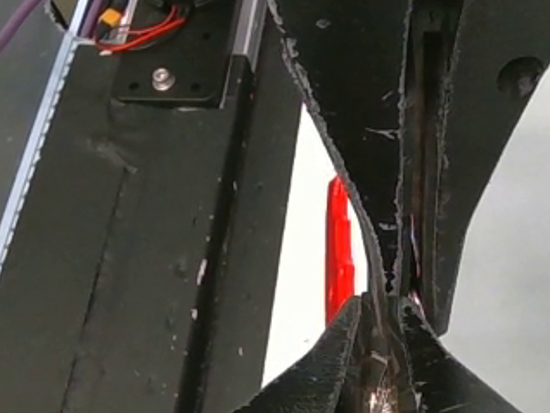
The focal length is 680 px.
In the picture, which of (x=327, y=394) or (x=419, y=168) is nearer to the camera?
(x=327, y=394)

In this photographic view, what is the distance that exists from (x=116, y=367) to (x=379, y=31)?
31.1cm

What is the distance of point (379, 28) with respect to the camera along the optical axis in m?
0.100

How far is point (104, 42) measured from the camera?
481 millimetres

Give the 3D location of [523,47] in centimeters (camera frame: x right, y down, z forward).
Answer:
(3.8, -2.5, 10.2)

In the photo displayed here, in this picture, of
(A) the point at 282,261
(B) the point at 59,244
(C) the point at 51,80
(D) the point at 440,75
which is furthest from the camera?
(C) the point at 51,80

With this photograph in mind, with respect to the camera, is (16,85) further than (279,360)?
Yes

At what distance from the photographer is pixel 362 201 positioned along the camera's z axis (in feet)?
0.447

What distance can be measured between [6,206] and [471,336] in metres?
0.287

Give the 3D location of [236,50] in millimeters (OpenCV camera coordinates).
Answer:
(-24, -102, 458)

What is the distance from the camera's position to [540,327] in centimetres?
33.4

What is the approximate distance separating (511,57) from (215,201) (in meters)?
0.314

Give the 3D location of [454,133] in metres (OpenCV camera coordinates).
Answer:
(0.032, -0.013, 0.120)

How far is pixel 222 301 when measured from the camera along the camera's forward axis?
383mm

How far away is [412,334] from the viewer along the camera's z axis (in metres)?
0.114

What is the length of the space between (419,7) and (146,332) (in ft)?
0.988

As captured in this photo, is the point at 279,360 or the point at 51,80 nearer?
the point at 279,360

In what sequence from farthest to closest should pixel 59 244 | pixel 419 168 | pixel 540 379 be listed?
pixel 59 244
pixel 540 379
pixel 419 168

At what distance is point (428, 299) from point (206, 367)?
0.232 m

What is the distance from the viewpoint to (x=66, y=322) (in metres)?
0.391

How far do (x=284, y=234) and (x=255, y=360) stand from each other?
2.93 inches

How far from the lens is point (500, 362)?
33.1cm

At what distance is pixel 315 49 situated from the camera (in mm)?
105
